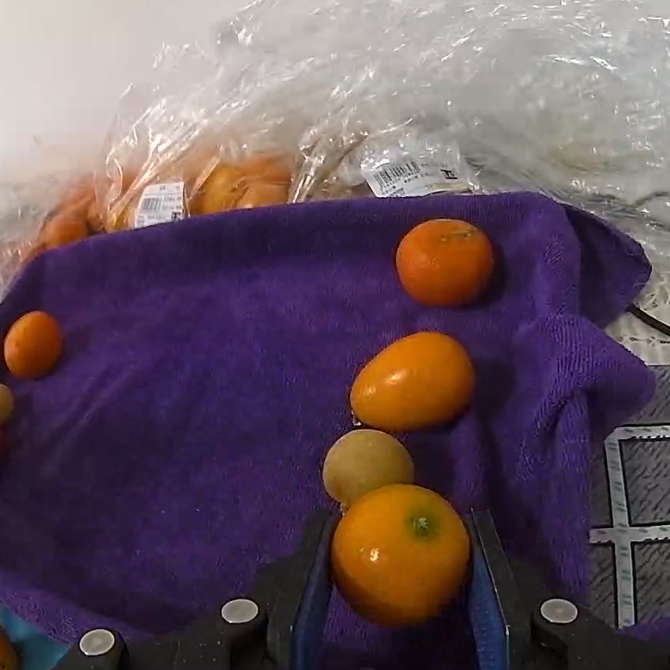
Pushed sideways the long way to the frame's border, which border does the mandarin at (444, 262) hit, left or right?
Left.
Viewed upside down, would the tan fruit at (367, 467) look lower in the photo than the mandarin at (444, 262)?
No.
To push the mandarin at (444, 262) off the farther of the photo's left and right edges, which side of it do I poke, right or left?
Right.
